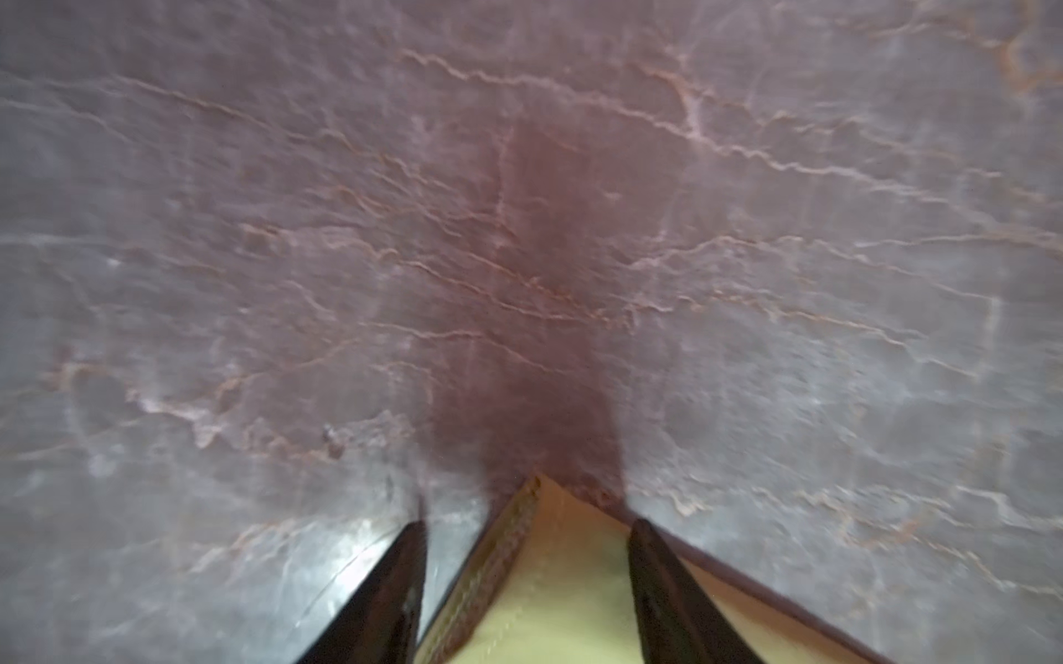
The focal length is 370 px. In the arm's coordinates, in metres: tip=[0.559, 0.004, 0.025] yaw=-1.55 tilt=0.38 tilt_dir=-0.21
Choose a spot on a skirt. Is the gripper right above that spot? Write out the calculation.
Skirt: pixel (563, 574)
Spot straight below the gripper: (528, 537)
Error right in the picture ≈ 0.009 m
Error up in the picture ≈ -0.009 m
Picture right, in the arm's axes = (cos(yaw), sin(yaw)) = (cos(-1.55), sin(-1.55)) = (0.021, -1.000)
Picture up, in the arm's axes = (-sin(yaw), cos(yaw)) = (1.000, 0.021)
Move = error right × picture right + error up × picture up = 0.009 × (0.021, -1.000) + (-0.009) × (1.000, 0.021) = (-0.009, -0.009) m
Target = tip + move = (0.559, 0.004) + (-0.009, -0.009) = (0.550, -0.005) m
Distance to move = √((-0.009)² + (-0.009)²) = 0.013 m
Lined up (within 0.02 m)? 0.013 < 0.02, so yes
